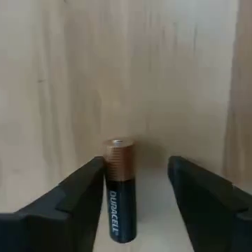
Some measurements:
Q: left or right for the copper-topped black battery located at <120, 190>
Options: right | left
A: left
